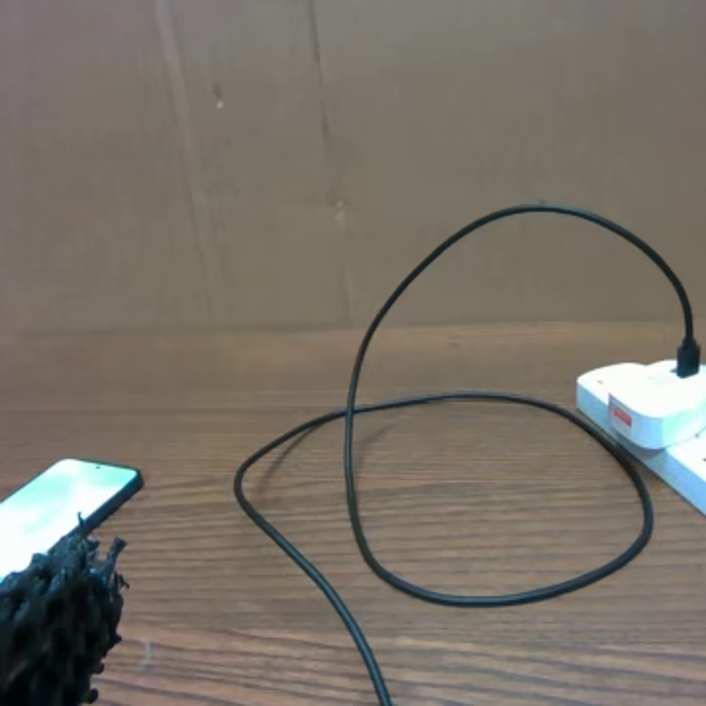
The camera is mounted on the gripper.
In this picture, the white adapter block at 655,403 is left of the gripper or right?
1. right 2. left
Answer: 1
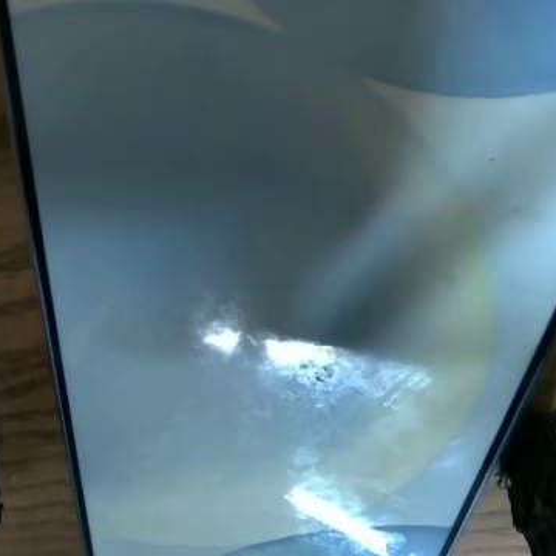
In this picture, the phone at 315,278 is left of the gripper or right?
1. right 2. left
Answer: 1
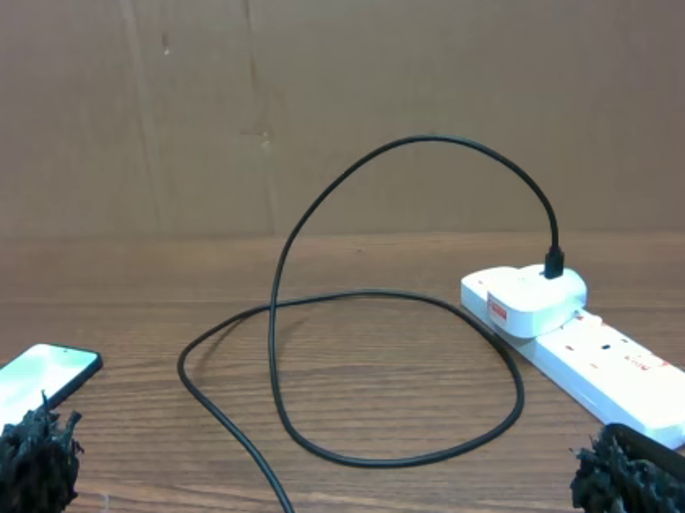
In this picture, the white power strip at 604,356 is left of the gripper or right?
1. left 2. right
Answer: 2
